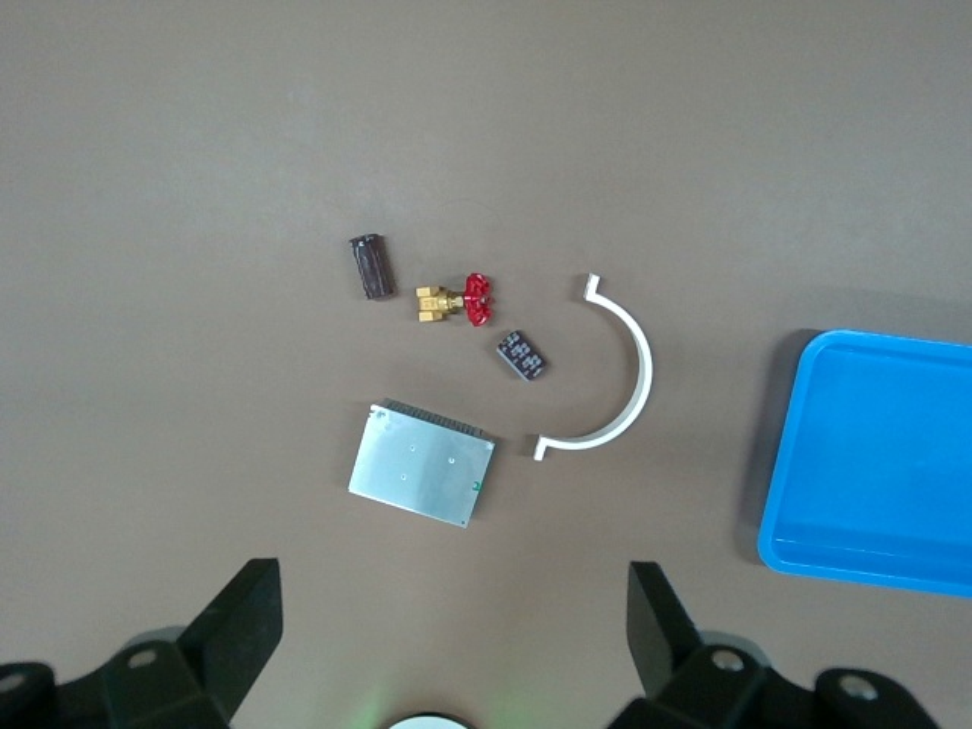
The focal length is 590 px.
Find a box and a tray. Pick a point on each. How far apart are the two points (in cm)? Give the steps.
Box: pixel (421, 471), depth ≈ 60.3 cm
Tray: pixel (883, 456), depth ≈ 62.4 cm
Gap across the image ≈ 49.1 cm
Depth gap = 62.4 − 60.3 = 2.1 cm
Distance = √(gap across the image² + depth gap²) = √(49.1² + 2.1²) = 49.1 cm
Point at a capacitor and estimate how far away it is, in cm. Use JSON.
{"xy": [371, 266], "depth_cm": 57.9}
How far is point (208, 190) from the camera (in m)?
0.592
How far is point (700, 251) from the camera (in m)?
0.592
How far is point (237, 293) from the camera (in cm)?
61.1
